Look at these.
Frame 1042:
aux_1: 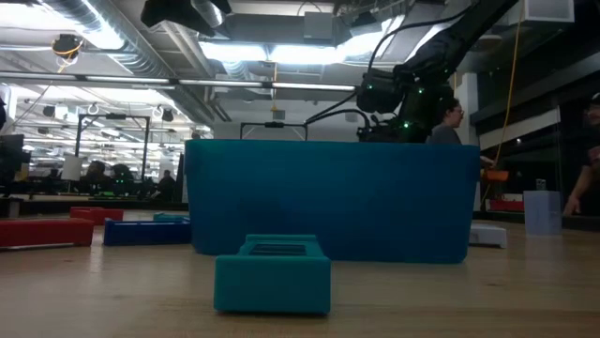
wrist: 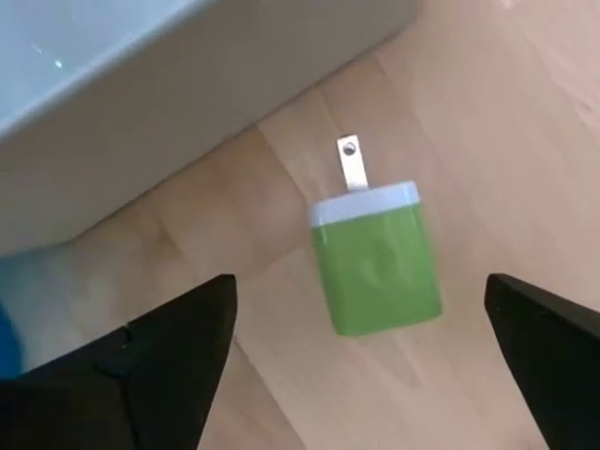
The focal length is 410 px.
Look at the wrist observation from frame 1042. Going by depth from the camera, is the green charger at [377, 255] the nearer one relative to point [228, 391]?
yes
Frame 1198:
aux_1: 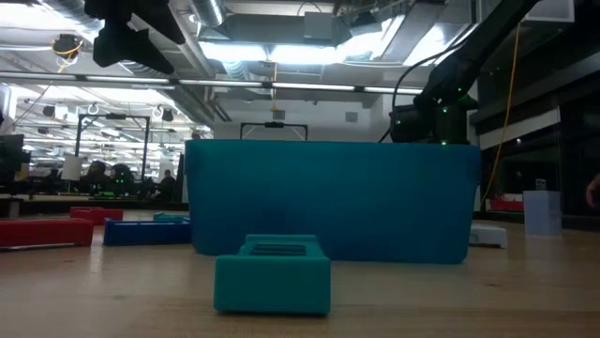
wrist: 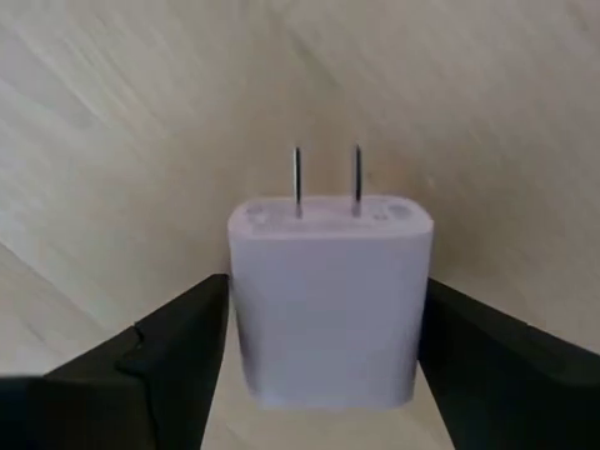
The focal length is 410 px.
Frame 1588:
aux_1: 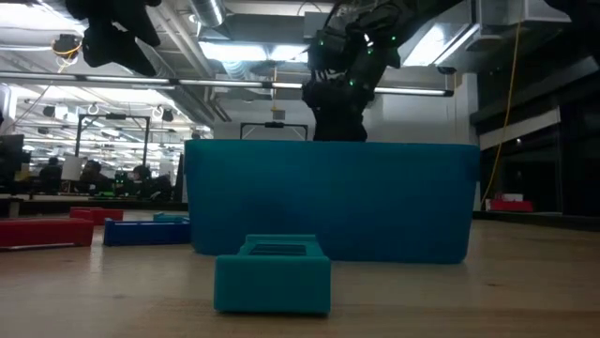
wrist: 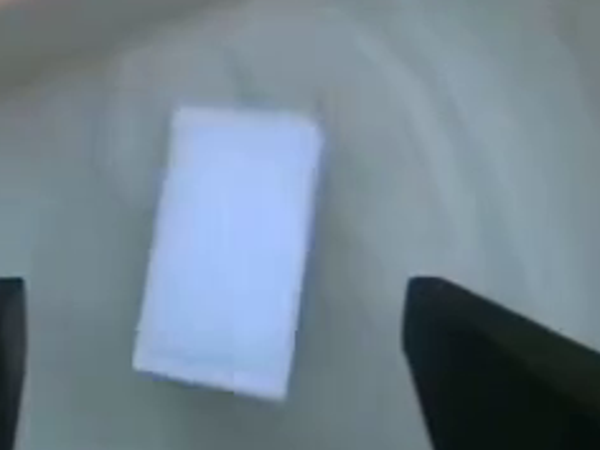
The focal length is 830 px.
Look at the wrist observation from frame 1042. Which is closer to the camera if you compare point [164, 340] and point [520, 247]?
point [164, 340]
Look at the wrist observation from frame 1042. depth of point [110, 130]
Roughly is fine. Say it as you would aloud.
three inches
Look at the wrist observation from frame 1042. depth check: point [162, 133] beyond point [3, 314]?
no
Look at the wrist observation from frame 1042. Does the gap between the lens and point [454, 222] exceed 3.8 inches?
yes
